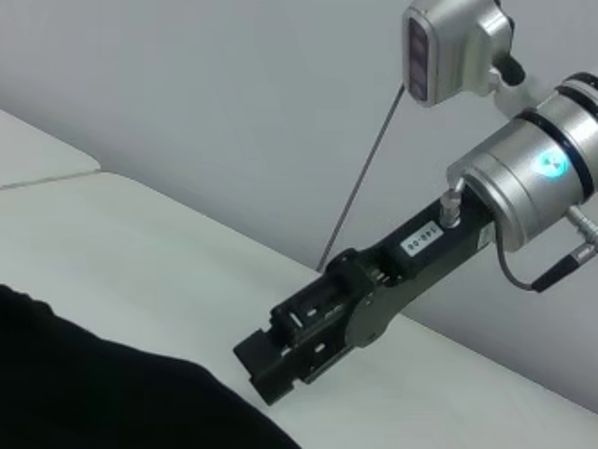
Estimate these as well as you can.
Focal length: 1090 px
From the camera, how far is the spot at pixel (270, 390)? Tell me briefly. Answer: The depth is 57.5 centimetres.
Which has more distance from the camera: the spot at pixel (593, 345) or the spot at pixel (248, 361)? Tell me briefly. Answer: The spot at pixel (593, 345), it's more distant.
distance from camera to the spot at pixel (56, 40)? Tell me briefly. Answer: 92.0 centimetres, roughly.
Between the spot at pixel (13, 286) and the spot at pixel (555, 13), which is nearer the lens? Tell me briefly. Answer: The closer one is the spot at pixel (13, 286).
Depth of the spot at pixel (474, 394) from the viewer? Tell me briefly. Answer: It's about 76.4 centimetres away.
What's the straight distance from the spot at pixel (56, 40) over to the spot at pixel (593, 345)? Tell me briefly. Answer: It comes to 49.7 centimetres.
